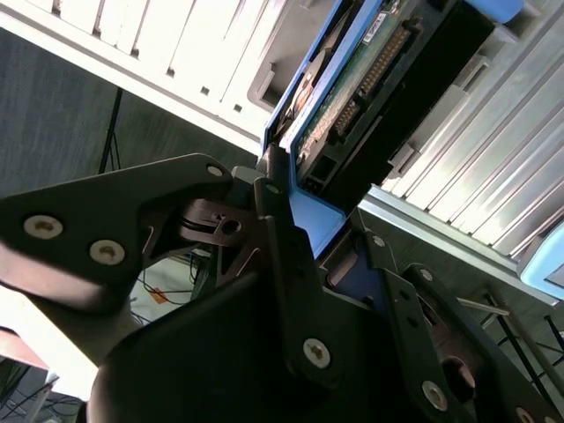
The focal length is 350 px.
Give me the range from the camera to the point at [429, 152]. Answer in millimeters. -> From the viewpoint of this photo, the point at [429, 152] is 416 mm away.
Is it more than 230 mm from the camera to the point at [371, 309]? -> No.
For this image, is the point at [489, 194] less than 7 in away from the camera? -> No.
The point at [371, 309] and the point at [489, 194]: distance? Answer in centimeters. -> distance from the point at [371, 309] to the point at [489, 194] is roughly 43.2 cm
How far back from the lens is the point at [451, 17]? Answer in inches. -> In camera coordinates, the point at [451, 17] has a depth of 3.9 in.
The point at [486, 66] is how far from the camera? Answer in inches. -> Relative to the camera, the point at [486, 66] sits at a depth of 13.3 in.
